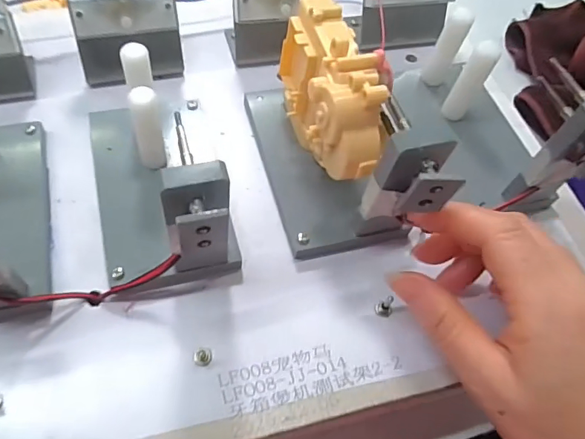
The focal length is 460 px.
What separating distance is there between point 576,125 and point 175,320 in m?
0.22

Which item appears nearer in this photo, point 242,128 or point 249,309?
point 249,309

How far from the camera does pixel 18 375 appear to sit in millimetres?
203

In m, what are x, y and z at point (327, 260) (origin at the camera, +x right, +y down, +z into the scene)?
(0.018, 0.023, 0.257)

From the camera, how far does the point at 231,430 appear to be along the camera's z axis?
0.21m

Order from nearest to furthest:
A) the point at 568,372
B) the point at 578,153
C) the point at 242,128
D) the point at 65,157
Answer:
the point at 568,372, the point at 578,153, the point at 65,157, the point at 242,128

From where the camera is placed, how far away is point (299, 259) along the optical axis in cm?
25.5

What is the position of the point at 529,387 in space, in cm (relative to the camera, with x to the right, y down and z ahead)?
(9.4, 6.8, 19.0)

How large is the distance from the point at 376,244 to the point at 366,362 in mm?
67

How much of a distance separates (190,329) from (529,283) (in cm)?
15.3

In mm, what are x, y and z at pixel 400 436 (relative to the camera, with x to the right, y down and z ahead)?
(66, 135, 284)

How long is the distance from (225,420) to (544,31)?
457 millimetres

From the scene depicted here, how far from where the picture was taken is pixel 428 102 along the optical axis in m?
0.33

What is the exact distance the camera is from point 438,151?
8.22 inches

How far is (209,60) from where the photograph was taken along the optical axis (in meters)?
0.33

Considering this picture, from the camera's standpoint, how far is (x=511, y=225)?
8.02 inches

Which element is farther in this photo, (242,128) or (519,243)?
(242,128)

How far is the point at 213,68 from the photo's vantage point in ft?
1.07

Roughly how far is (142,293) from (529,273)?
0.583 feet

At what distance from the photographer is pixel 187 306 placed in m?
0.23

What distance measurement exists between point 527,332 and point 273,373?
0.11 m

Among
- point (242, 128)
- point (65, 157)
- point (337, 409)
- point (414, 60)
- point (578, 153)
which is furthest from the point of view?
point (414, 60)
